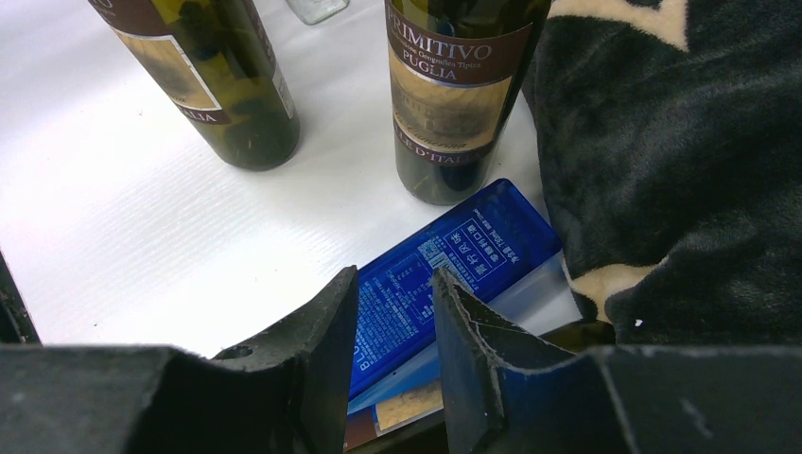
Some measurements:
With a barrier placed midway between the wine bottle located at (196, 40) and the label located at (452, 73), which side of it in the image, right or left, would the arm reach to grab the wine bottle located at (196, 40)?
Left.
If the label located at (452, 73) is nudged a bit to the left in the camera view, does the horizontal gap between it and the wine bottle located at (196, 40) shrink?
Yes.
